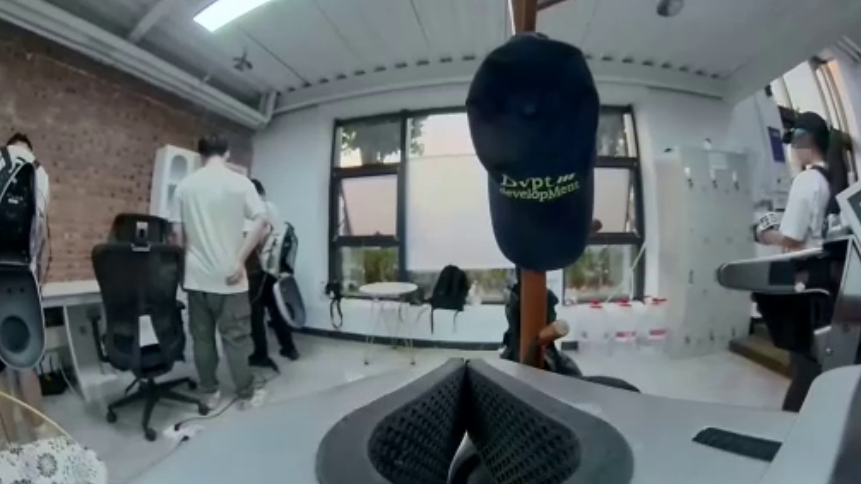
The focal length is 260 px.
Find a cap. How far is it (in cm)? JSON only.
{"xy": [533, 147], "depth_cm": 25.6}
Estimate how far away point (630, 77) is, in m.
2.112
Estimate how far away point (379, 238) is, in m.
2.764
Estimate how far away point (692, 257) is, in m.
1.773
